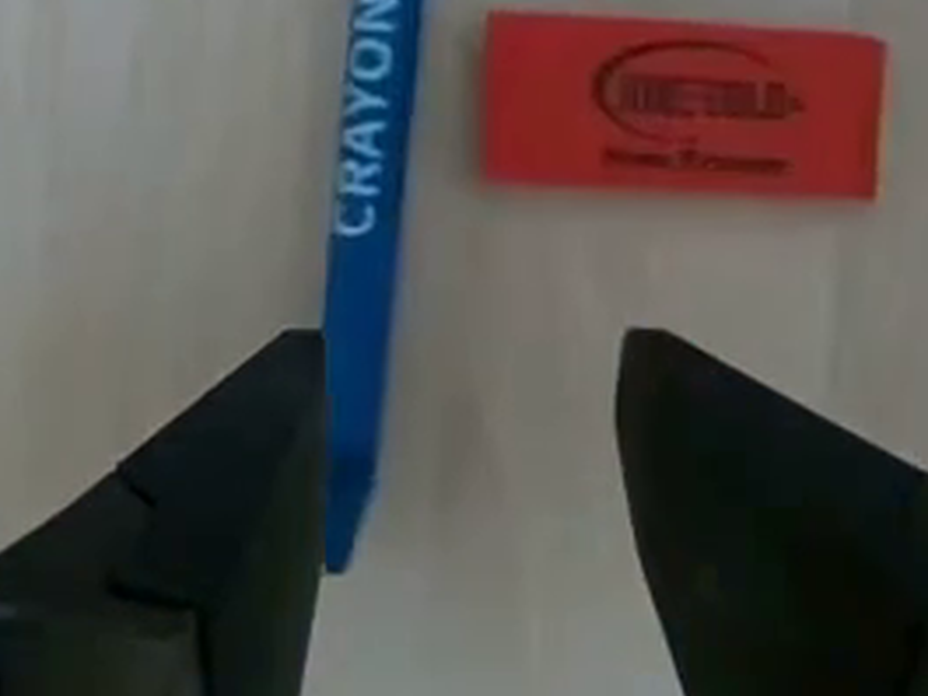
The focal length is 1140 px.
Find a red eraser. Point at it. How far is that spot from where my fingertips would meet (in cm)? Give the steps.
Where the fingertips would meet: pixel (468, 393), depth ~ 11.0 cm
Red eraser: pixel (639, 103), depth ~ 13.0 cm
Ahead = object depth - fingertip depth = 13.0 - 11.0 = 2.0 cm
Right of the fingertips ~ 2.1 cm
Down from the fingertips ~ -3.0 cm
Distance = sqrt(ahead**2 + right**2 + down**2) = sqrt(2.0**2 + 2.1**2 + (-3.0)**2) = 4.2 cm
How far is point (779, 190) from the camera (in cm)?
13.1
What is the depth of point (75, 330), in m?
0.130
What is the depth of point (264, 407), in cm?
8.7
